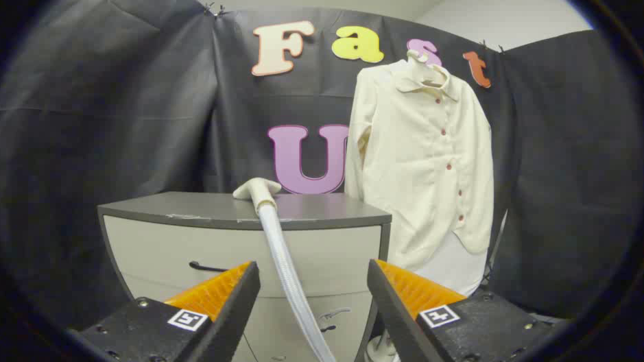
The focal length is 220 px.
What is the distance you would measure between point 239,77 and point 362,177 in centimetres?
63.8

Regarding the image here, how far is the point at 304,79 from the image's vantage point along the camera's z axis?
0.764 meters

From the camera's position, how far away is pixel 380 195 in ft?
1.553

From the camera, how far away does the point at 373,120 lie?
48.0 cm

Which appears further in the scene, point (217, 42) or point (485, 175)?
point (217, 42)

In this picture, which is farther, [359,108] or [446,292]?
[359,108]

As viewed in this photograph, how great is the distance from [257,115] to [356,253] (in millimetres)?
664

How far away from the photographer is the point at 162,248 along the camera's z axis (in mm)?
287

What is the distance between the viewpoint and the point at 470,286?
0.516m

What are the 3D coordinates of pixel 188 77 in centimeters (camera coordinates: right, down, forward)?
(-45.8, -40.3, 59.5)

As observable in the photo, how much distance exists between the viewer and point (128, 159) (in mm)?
459

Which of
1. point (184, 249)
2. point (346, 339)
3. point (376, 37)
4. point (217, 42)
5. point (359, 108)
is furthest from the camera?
point (376, 37)

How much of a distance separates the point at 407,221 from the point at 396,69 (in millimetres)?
438

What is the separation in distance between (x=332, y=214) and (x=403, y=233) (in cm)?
21.6

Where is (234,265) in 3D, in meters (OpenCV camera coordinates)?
(-0.133, 0.150, 0.303)

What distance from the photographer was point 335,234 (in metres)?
0.321

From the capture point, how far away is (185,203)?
40.3cm

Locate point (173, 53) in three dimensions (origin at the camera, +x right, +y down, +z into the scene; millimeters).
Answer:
(-516, -503, 523)

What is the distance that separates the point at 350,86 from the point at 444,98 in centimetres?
39.9

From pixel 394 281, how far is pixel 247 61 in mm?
910

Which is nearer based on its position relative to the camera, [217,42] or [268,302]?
[268,302]

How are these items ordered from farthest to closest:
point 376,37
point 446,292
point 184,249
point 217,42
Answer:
point 376,37 > point 217,42 > point 184,249 > point 446,292

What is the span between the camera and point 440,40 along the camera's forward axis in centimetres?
84.7
